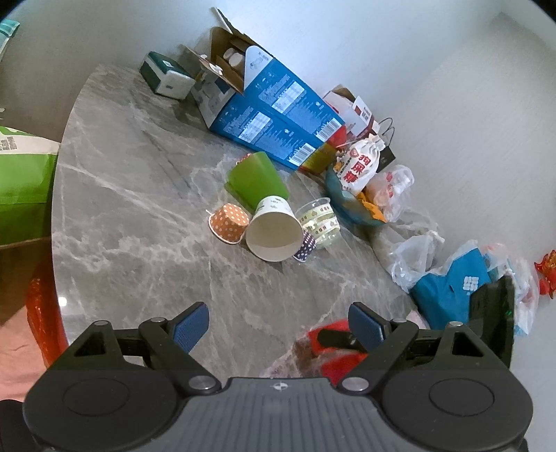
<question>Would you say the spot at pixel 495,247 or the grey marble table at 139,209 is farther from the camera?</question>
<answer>The spot at pixel 495,247 lies farther out.</answer>
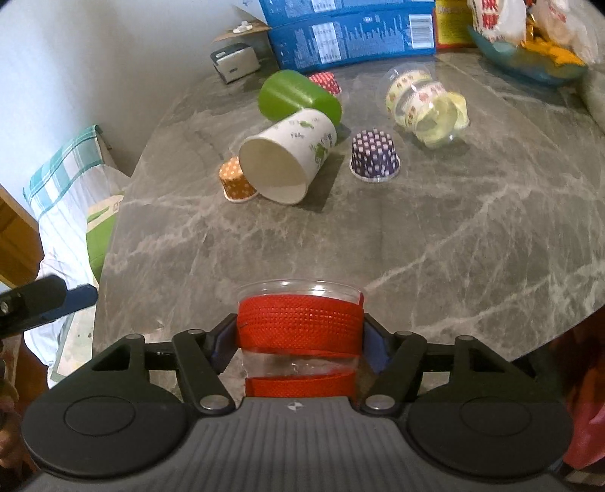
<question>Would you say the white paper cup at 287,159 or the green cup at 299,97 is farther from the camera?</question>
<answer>The green cup lies farther out.</answer>
